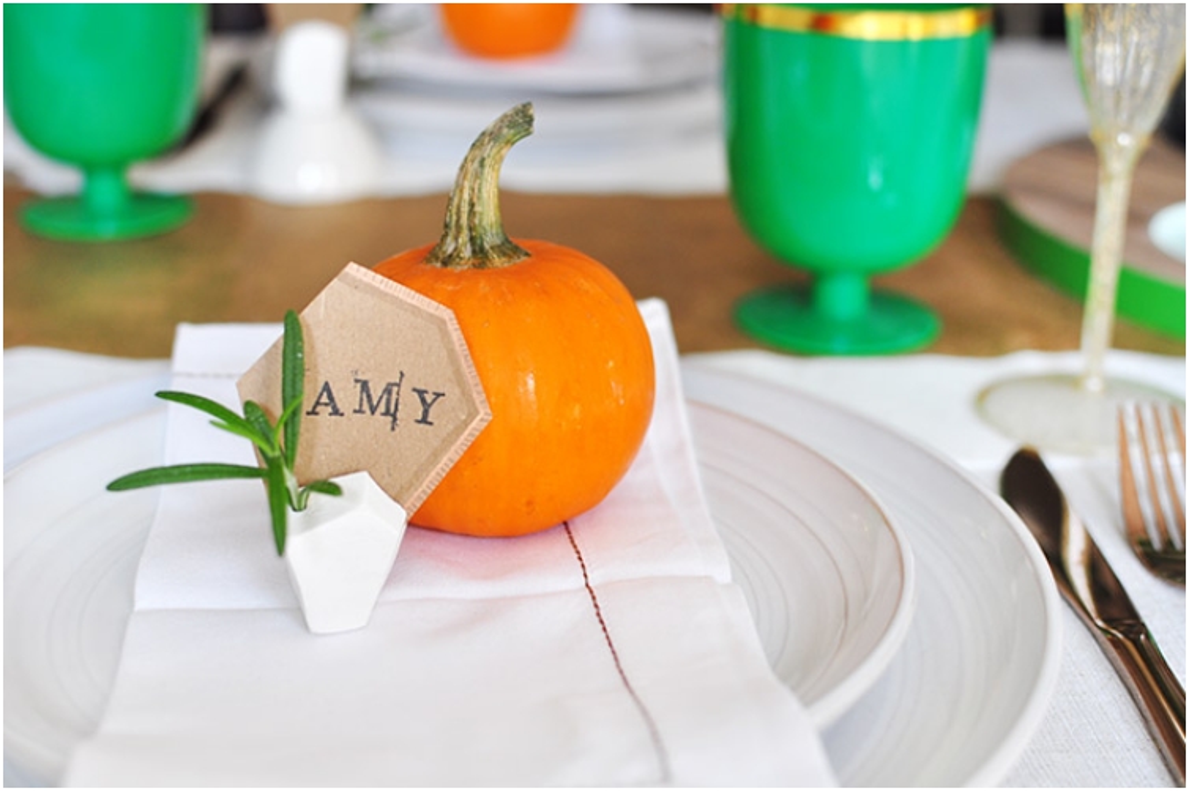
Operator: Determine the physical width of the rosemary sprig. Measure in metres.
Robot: 0.05
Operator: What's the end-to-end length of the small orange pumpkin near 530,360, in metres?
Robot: 0.09
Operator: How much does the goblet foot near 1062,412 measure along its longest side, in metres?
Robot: 0.06
